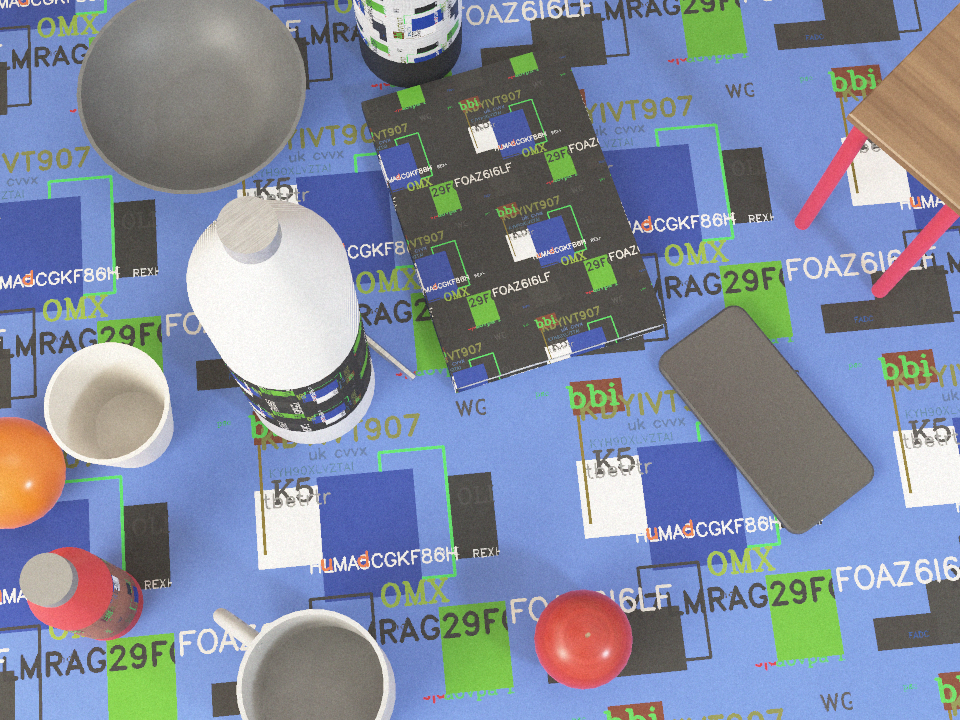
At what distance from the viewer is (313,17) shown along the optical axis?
107.2cm

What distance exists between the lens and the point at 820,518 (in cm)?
97.0

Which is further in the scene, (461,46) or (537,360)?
(461,46)

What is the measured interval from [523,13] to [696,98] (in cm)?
14.5

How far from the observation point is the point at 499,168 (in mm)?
1027

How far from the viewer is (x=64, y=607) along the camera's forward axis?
834 mm

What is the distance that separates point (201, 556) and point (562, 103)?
0.410m

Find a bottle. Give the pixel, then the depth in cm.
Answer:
[284,317], 74.6 cm

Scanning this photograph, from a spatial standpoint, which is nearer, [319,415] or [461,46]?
[319,415]

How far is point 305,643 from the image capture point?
94.8cm

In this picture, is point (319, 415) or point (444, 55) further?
point (444, 55)

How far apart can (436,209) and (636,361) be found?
17.8 cm

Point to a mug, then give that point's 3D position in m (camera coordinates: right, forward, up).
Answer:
(311, 669), at (-0.111, 0.943, -0.204)

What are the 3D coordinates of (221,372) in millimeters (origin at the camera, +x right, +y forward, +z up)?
(-180, 1000, -9)

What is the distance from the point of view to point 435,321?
3.270 ft

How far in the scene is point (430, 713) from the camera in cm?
94.1

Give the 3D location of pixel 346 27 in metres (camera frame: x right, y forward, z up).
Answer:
(-0.100, 1.070, 0.248)

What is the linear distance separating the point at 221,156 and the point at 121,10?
0.124 metres

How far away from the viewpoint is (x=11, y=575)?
96.1 centimetres
